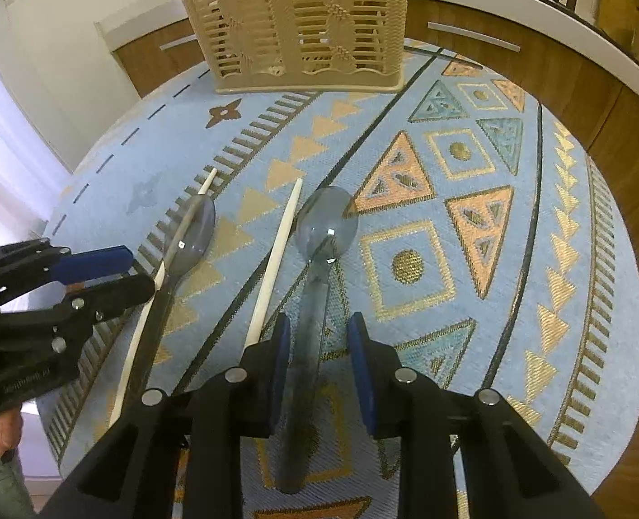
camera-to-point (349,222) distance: 15.4 centimetres
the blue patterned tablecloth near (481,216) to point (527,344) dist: 8.1 centimetres
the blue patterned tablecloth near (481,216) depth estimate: 14.7 centimetres
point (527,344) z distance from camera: 11.3 centimetres
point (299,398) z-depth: 11.8 centimetres
